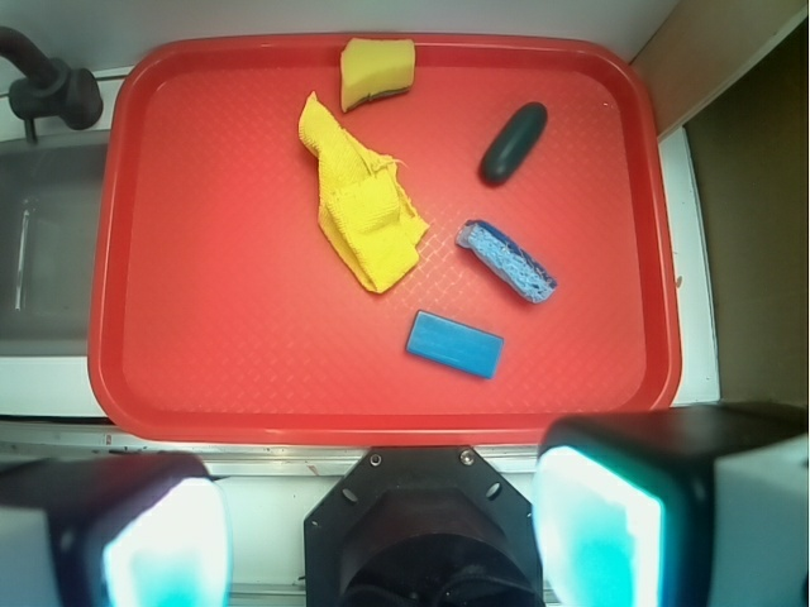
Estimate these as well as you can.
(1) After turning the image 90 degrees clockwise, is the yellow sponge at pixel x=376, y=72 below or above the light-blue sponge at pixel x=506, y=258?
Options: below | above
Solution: above
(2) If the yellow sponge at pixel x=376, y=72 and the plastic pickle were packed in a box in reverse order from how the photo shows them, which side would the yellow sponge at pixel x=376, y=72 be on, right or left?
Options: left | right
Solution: right
